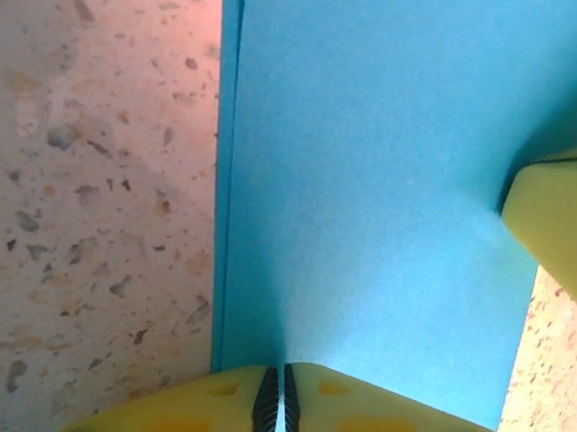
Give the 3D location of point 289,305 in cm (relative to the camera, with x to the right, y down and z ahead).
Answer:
(0.0, 1.6, 8.8)

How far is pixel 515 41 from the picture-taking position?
0.322 ft

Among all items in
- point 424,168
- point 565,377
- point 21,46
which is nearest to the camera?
point 21,46

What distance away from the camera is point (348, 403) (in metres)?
0.072

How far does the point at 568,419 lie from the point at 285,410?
0.168 meters

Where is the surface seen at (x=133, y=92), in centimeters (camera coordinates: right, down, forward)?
(-2.0, -1.6, 5.9)

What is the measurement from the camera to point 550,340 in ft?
0.530

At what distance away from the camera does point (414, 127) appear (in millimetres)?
91

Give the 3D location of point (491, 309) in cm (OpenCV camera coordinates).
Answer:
(5.4, 2.5, 13.0)

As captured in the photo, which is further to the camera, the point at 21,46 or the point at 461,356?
the point at 461,356

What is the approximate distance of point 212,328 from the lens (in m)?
0.080

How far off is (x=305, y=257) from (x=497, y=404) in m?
0.108

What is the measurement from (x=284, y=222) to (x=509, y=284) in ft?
0.260

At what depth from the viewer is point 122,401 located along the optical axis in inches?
2.98

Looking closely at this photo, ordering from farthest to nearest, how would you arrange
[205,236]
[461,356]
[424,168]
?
[461,356], [424,168], [205,236]

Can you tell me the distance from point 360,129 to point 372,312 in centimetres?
4.0

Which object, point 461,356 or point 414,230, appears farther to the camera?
point 461,356

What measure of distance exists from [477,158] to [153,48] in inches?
2.91

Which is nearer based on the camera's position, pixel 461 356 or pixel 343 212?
pixel 343 212

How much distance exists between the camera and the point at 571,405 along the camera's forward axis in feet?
0.652

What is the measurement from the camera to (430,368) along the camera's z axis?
0.123m

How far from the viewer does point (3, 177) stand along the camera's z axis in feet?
0.179

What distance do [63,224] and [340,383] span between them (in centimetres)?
4.9
